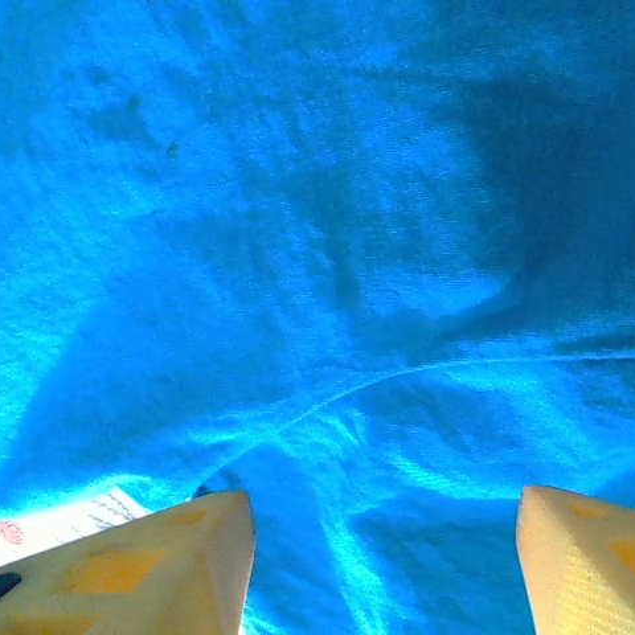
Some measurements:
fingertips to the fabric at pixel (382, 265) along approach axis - 54 millimetres
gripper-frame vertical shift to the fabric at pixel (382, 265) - 28 millimetres up
